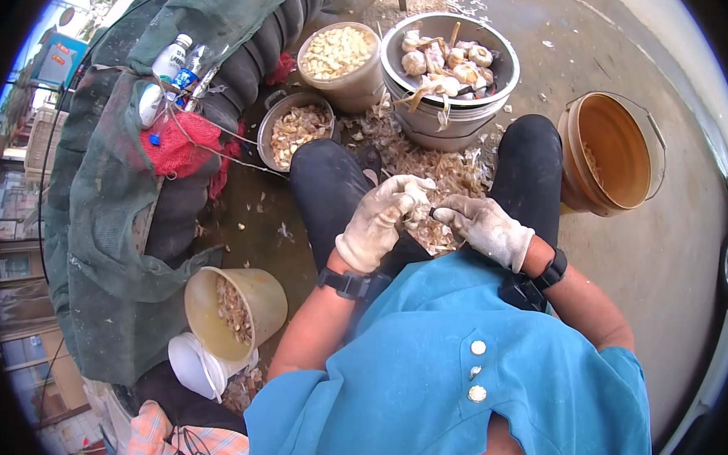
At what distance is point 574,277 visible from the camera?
0.754 feet

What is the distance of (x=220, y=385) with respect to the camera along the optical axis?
0.652 m

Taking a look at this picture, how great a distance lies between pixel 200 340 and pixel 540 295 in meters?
0.926

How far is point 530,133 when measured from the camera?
33.2cm

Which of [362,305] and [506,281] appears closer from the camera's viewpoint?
[506,281]

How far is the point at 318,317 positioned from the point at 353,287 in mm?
62

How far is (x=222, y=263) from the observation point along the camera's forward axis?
96.3 cm

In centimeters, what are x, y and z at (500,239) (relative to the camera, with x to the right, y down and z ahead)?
(16.3, 1.4, 27.4)

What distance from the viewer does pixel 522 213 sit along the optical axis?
1.119 feet

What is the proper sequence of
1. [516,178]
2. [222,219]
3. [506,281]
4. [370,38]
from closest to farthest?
[506,281] → [516,178] → [370,38] → [222,219]

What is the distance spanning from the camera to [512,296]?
10.67 inches

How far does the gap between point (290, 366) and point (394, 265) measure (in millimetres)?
222

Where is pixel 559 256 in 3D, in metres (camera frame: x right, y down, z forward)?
(0.242, 0.035, 0.245)

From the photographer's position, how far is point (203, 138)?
41.0 centimetres

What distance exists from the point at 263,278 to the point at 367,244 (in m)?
0.633

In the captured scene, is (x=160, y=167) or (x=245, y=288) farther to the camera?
(x=245, y=288)

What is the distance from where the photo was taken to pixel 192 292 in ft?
2.340

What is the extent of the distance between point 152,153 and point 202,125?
12.3cm

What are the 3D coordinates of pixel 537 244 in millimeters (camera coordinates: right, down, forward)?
(213, 21, 260)

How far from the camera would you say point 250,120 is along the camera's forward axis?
0.951 m

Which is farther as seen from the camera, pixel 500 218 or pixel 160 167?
pixel 160 167

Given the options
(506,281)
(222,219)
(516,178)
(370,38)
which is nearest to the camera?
(506,281)

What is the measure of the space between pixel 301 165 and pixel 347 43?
0.518m
